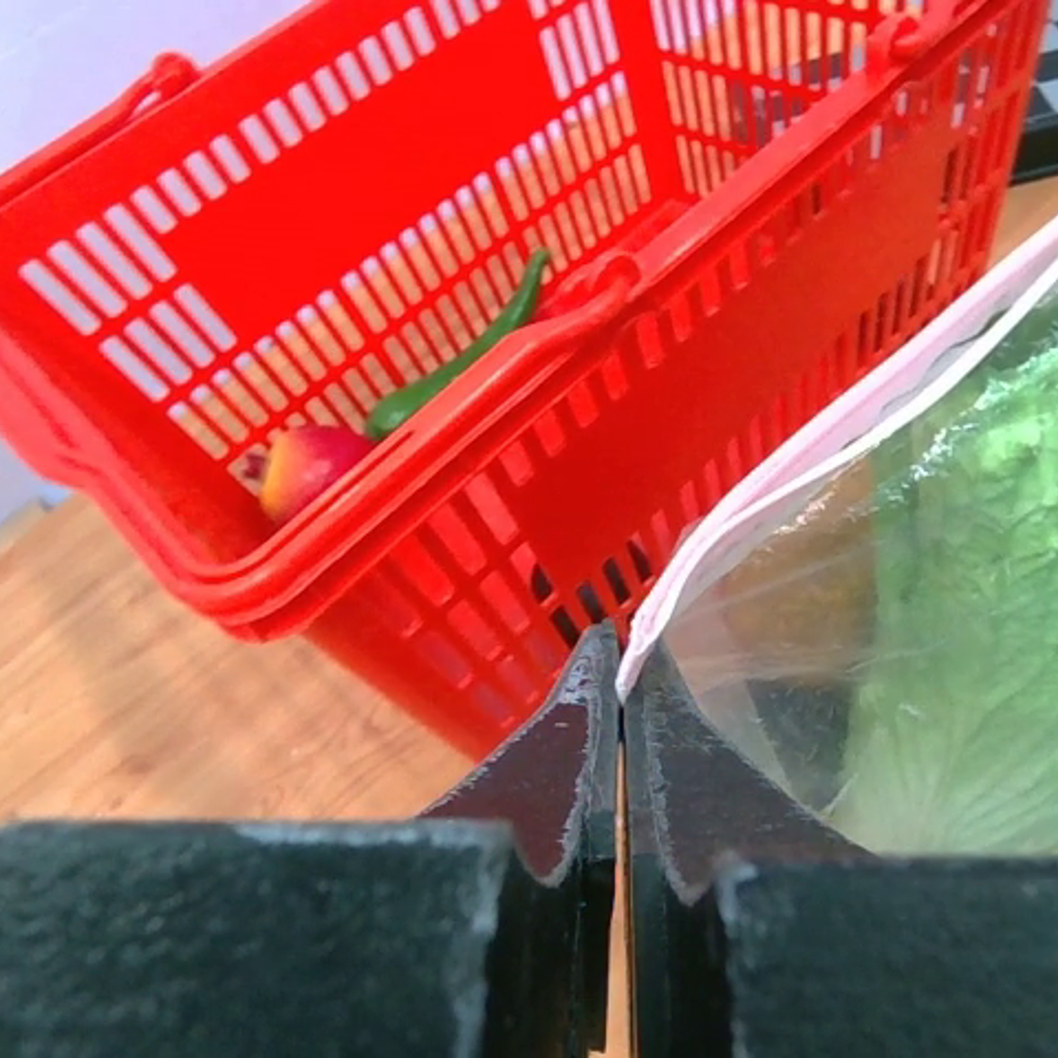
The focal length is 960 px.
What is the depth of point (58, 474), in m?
0.29
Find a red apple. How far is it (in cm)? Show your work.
Location: (314, 457)
Endpoints: (261, 496), (341, 428)
Size in pixels = sqrt((341 - 261)^2 + (496 - 428)^2) = 105 px
Real size ≈ 5.8 cm
Depth = focal length * real size / size in pixels = 960 * 5.8 / 105 = 53.0 cm
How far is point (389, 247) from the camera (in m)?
0.57
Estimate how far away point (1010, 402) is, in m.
0.15
